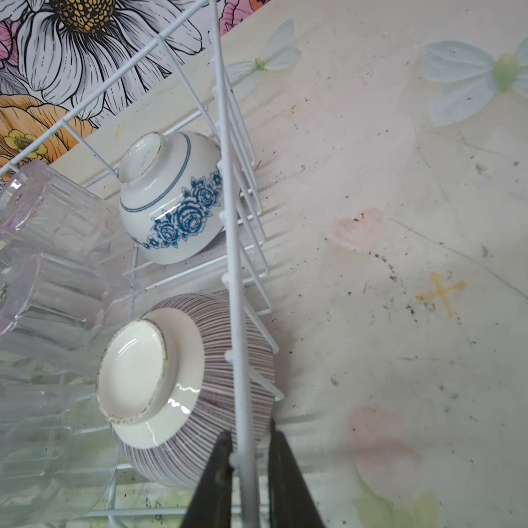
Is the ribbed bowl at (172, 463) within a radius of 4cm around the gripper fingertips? no
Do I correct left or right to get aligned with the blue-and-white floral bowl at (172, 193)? left
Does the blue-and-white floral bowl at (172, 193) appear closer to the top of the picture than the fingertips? yes
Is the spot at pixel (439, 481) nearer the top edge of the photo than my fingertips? no
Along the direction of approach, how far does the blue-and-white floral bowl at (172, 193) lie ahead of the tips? around 6in
